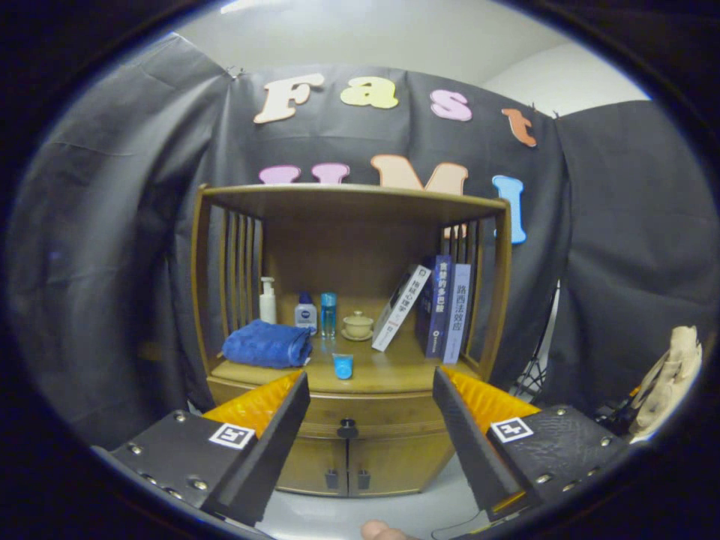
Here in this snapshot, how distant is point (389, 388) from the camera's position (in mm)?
393

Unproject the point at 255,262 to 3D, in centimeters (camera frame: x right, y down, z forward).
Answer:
(-30.3, -2.6, 66.8)

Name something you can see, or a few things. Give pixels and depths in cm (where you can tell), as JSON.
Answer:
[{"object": "white pump bottle", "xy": [268, 299], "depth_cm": 62.0}, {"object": "small dark round knob", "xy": [347, 429], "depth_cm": 33.6}, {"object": "small blue cup", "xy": [343, 365], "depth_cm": 42.5}, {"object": "slim clear blue bottle", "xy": [328, 313]}, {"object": "worktop", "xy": [402, 372], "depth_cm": 45.7}]

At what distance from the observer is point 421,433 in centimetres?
37.4

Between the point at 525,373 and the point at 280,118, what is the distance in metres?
1.798

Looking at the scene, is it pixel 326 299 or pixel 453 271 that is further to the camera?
pixel 326 299

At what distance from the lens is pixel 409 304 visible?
0.552 m

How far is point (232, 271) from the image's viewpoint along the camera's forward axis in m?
0.514

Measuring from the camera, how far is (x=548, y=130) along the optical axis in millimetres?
784

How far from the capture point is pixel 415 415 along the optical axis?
0.372 meters

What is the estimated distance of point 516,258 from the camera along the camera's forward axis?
78.8 cm

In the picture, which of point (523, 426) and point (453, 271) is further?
point (453, 271)

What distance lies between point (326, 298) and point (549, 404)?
1281 millimetres

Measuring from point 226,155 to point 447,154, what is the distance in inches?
33.32

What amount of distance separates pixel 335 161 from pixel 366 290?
0.510 m

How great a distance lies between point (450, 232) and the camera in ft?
2.114

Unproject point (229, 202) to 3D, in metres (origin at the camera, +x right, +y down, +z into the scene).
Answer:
(-0.263, -0.158, 0.427)

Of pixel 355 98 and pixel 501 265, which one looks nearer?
pixel 501 265
